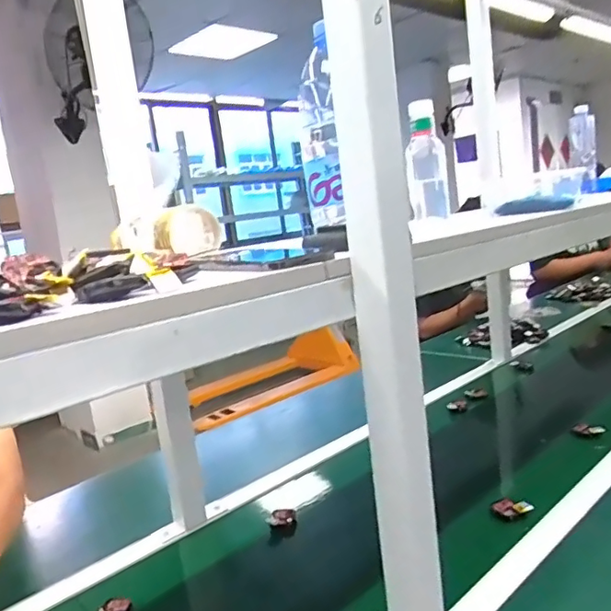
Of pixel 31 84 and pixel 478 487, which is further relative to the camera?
pixel 31 84

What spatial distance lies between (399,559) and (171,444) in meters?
0.41

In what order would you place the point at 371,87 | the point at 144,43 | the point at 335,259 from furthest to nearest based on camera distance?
the point at 144,43 → the point at 335,259 → the point at 371,87

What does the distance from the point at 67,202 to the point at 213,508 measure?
1987 millimetres

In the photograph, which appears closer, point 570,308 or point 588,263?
point 570,308

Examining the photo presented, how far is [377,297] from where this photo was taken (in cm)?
49.0

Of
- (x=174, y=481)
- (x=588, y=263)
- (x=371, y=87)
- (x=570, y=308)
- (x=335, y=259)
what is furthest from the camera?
(x=588, y=263)

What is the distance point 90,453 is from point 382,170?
2.61 metres

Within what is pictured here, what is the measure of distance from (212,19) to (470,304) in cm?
187.0

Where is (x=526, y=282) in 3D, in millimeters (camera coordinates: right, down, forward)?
(982, -100, 2504)

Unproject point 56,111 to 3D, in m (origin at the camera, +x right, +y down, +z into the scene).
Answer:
(-1.011, -0.786, 2.291)

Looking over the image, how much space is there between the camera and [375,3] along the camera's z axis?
45.1 cm

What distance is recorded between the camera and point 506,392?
141.6cm

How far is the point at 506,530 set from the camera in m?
0.76

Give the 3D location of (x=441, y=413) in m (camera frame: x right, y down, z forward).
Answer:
(0.289, 0.230, 1.201)

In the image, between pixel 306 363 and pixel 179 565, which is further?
pixel 306 363

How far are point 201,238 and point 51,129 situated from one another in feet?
6.88

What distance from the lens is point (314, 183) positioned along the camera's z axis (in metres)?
0.62

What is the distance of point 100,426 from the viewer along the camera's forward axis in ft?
8.72

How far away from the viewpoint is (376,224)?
0.47 metres

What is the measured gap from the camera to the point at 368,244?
48.5 centimetres

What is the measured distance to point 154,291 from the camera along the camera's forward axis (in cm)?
39.7

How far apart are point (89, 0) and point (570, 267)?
2.08 metres
